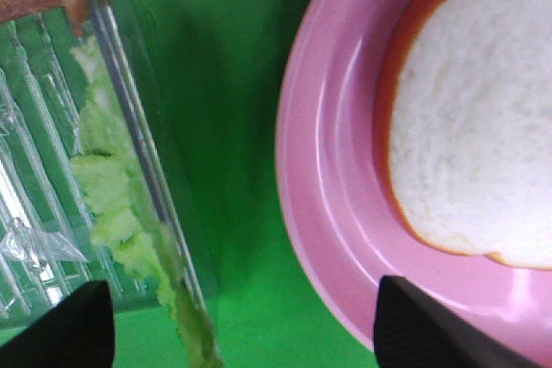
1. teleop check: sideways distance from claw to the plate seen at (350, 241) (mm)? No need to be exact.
right by 41 millimetres
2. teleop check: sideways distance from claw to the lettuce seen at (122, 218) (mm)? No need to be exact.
left by 46 millimetres
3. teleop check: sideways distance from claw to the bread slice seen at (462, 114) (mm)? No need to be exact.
right by 68 millimetres
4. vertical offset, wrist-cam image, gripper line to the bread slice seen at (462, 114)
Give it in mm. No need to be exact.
up by 42 millimetres
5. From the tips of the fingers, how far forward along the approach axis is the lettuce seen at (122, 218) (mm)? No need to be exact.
approximately 69 millimetres
